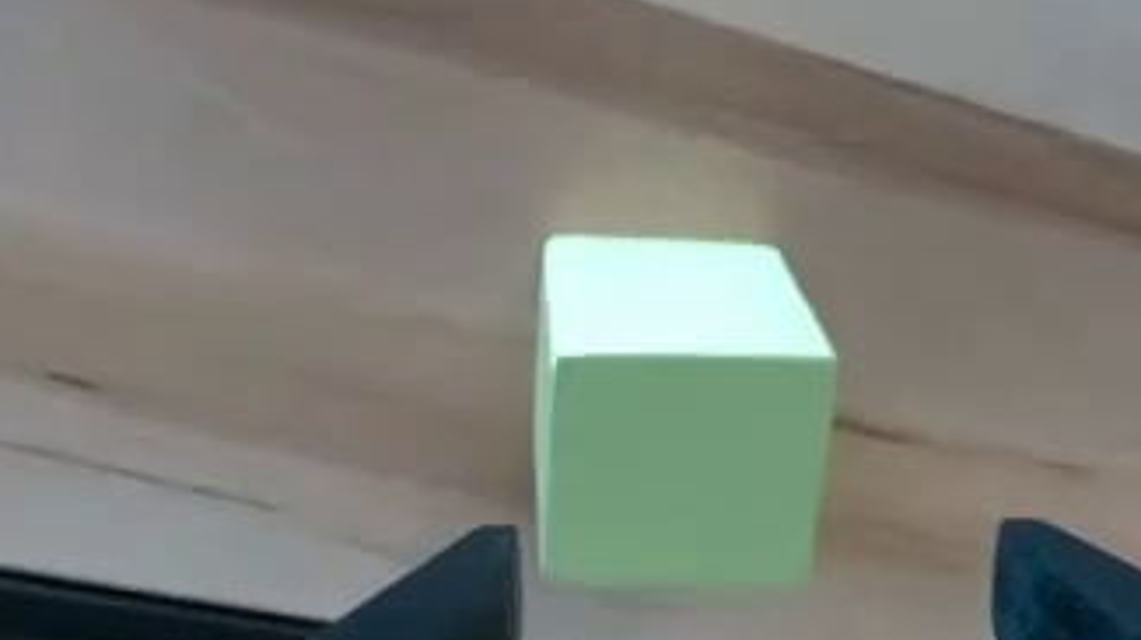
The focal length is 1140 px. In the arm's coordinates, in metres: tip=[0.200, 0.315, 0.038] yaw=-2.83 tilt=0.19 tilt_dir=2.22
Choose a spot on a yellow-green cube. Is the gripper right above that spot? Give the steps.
Yellow-green cube: at (684, 410)
Going straight down, the gripper lands at: (748, 481)
Error right in the image: about -0.007 m
Error up in the image: about 0.008 m
Image right, in the arm's axes = (cos(yaw), sin(yaw)) = (cos(-2.83), sin(-2.83)) = (-0.952, -0.307)
Image up, in the arm's axes = (-sin(yaw), cos(yaw)) = (0.307, -0.952)
Move = error right * image right + error up * image up = -0.007 * (-0.952, -0.307) + 0.008 * (0.307, -0.952) = (0.009, -0.005) m
New position = tip + move = (0.200, 0.315) + (0.009, -0.005) = (0.209, 0.310) m
Length of the move = sqrt(0.009^2 + (-0.005)^2) = 0.010 m
Lined up (within 0.02 m)? 0.010 < 0.02, so yes
